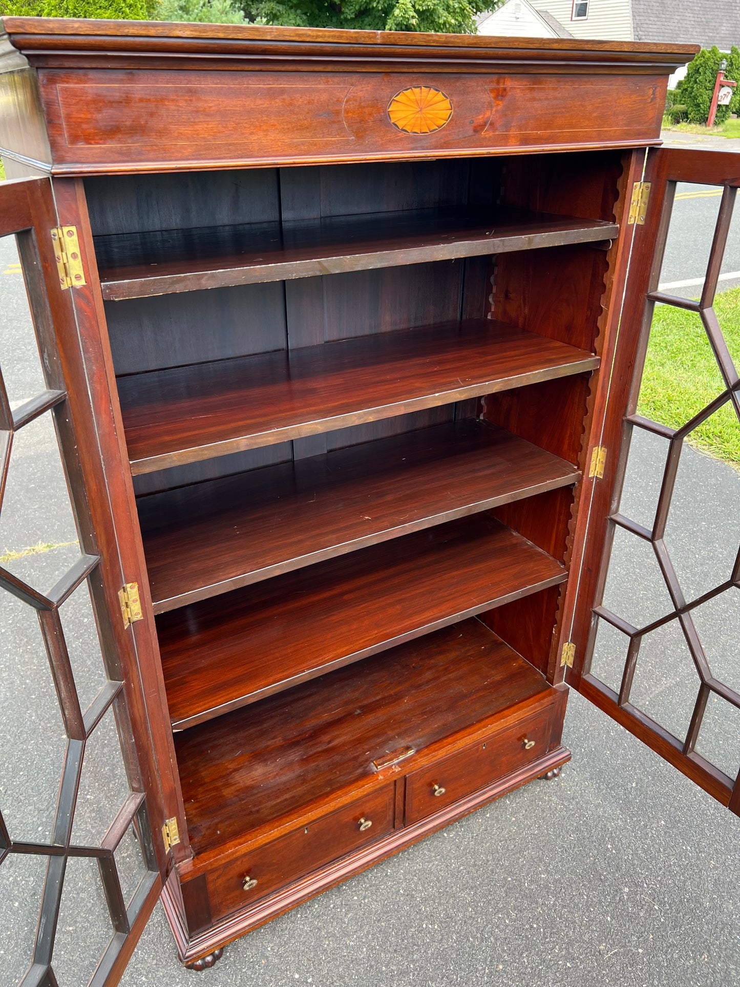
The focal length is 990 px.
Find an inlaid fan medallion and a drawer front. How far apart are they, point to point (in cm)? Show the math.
Inlaid fan medallion: at (419, 109), depth ≈ 162.9 cm
Drawer front: at (301, 853), depth ≈ 213.6 cm
Offset across the image ≈ 143.0 cm
Depth offset = 213.6 - 162.9 = 50.7 cm
Distance = √(offset across the image² + depth offset²) = √(143.0² + 50.7²) = 151.7 cm
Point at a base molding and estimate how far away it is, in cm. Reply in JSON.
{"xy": [336, 868], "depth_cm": 220.3}
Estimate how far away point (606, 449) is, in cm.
212.2
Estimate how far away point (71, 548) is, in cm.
162.0
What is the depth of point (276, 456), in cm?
222.9
